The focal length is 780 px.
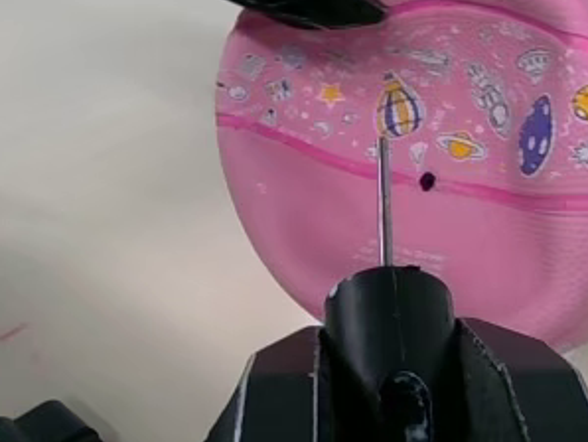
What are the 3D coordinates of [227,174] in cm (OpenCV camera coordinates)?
(-2.4, -1.6, 28.3)

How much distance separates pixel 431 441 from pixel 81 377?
0.862 ft

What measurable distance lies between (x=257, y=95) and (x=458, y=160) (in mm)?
77

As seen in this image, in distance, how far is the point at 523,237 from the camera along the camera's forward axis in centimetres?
23.5

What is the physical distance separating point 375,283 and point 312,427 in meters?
0.030

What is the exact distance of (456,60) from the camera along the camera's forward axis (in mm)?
258

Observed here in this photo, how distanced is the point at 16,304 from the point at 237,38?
0.170m

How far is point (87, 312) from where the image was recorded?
1.165 ft

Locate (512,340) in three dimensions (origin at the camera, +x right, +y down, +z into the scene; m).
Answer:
(0.025, 0.013, 0.086)

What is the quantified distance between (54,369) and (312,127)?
0.151 meters

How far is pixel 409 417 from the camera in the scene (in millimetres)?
81

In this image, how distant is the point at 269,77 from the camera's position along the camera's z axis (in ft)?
0.935

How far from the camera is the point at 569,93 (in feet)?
0.732

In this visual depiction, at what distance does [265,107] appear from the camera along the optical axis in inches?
11.15

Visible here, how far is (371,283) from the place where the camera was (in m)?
0.095

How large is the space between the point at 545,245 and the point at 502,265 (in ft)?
0.051

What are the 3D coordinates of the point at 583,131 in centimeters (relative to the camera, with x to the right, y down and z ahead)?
(8.2, -2.5, 22.1)

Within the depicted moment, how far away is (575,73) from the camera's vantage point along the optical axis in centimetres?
22.2
